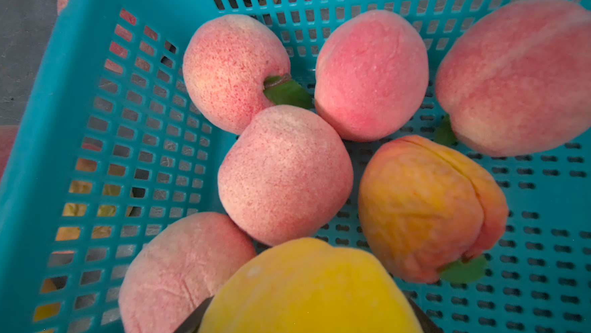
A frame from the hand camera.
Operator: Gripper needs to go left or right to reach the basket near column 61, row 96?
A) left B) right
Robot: A
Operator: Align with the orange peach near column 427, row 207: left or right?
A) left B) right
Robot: B
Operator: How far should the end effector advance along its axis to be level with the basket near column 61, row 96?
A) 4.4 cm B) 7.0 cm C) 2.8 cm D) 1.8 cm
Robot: A
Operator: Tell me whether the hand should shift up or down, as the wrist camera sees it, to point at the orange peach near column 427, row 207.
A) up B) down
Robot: A
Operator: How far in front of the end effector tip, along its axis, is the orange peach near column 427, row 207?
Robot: 1.8 cm
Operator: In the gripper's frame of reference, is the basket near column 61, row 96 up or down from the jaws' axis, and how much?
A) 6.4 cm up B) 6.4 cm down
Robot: A
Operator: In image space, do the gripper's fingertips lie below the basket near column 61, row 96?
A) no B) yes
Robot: B
